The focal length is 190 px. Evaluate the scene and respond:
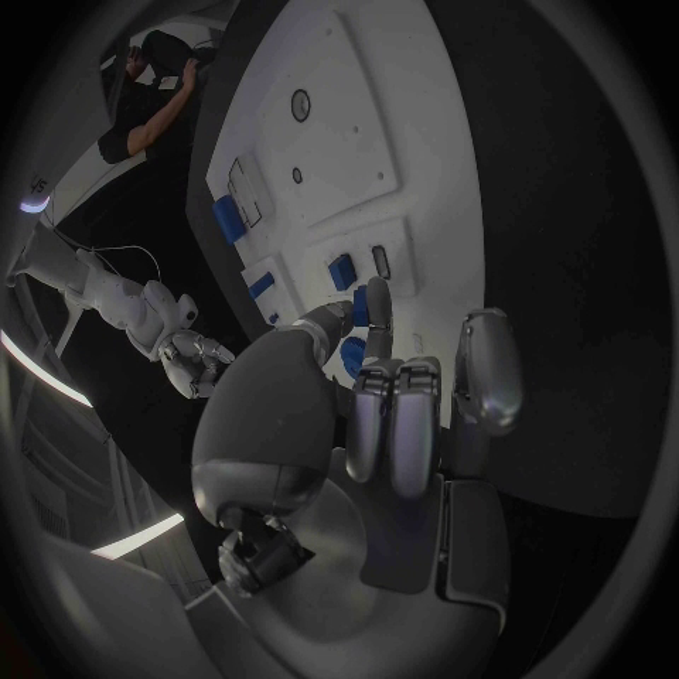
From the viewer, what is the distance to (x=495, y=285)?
111mm

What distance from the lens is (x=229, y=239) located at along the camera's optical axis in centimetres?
25.8

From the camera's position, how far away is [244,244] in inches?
11.86

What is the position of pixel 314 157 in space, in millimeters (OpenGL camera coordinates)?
(-23, 118, -129)

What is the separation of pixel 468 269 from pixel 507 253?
29 millimetres

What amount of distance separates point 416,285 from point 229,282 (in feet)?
1.69

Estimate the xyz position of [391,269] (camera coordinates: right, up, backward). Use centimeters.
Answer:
(3.8, 4.6, -14.8)

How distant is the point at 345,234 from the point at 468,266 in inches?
3.93

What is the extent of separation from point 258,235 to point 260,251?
2.3 centimetres

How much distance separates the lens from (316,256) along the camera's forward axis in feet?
0.65

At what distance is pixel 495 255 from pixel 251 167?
24.8 centimetres

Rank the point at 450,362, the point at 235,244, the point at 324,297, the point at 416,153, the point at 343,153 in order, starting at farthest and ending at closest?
the point at 235,244
the point at 324,297
the point at 450,362
the point at 343,153
the point at 416,153

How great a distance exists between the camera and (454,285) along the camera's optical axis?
128mm

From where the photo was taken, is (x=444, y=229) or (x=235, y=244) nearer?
(x=444, y=229)

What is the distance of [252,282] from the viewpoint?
1.080 ft

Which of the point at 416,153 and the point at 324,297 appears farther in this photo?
the point at 324,297

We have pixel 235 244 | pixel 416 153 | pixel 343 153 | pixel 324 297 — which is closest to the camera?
pixel 416 153

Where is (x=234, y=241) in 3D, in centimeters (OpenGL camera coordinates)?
(-17.1, 12.6, -26.3)

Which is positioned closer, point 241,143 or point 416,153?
point 416,153

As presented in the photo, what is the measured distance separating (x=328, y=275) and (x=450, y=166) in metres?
0.14

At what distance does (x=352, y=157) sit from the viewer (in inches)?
4.45

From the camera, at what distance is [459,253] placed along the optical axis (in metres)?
0.11

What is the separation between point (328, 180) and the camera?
0.443ft
